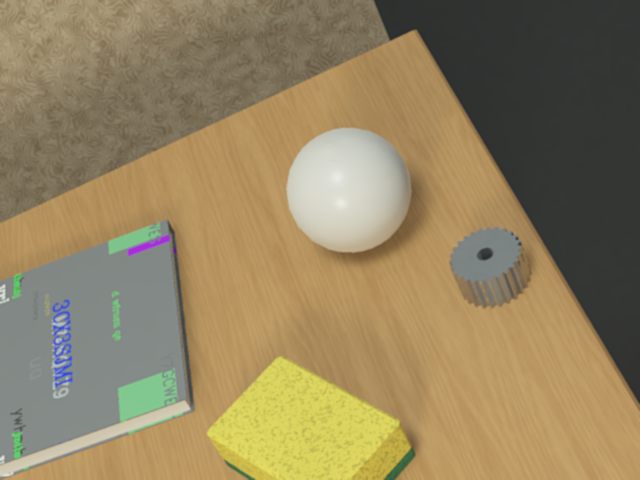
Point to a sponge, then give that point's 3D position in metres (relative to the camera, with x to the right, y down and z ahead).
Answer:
[308,431], at (-0.005, 0.091, 0.762)

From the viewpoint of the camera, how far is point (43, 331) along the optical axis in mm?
903

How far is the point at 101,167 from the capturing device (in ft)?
4.715

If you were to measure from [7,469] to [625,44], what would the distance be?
1.335 m

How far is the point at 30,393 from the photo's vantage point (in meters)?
0.871

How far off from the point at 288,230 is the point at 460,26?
1287 millimetres

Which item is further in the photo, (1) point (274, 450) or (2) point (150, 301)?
(2) point (150, 301)

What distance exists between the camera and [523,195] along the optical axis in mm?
1887

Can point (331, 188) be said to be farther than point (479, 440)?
Yes

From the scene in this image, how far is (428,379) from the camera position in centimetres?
79.8

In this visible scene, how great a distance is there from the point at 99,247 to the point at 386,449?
0.264m

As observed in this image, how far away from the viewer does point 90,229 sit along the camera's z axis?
0.970 meters

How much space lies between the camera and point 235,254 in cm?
91.0

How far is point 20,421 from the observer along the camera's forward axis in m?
0.859

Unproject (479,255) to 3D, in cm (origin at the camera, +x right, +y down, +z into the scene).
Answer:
(8.1, 0.8, 81.9)

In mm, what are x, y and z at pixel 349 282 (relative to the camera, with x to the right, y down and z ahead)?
(16, 23, 863)

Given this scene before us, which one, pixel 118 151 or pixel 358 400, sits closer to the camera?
pixel 358 400

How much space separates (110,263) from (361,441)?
23.9 centimetres
